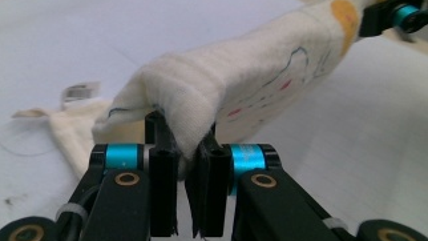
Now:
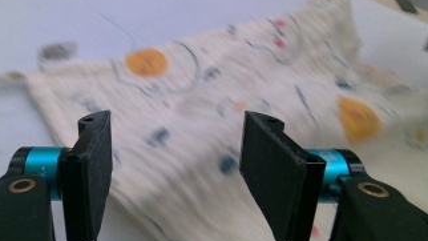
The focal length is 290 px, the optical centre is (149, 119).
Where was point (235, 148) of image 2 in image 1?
hidden
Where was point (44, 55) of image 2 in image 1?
[67, 95]
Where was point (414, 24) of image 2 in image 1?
[414, 56]
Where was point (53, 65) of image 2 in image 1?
[76, 105]
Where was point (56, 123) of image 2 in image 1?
[80, 164]
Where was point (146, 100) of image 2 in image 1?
hidden
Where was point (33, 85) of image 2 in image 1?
[56, 124]
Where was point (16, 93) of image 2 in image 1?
[39, 133]
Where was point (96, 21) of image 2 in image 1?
[112, 56]
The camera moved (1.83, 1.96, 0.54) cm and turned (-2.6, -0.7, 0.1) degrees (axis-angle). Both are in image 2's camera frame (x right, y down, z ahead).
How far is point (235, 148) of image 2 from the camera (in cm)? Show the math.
In image 1: hidden, so can't triangulate
Estimated depth ≈ 18.6 cm
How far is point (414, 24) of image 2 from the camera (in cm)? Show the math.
In image 1: (414, 56)
Lens distortion: small
Without the rotation = (414, 56) rotated by (2.6, 0.7, -0.1) degrees = (423, 41)
Disparity in y = 41 - 24 = 17 px
Pixels from centre = 41 - 119 = -78 px
Depth = (focal length · move down - pixels from centre · move ahead) / disparity = (290 · 1.96 - (-78) · 0.54) / 17 = (568.4 - (-42.12)) / 17 = 610.52 / 17 = 35.9 cm
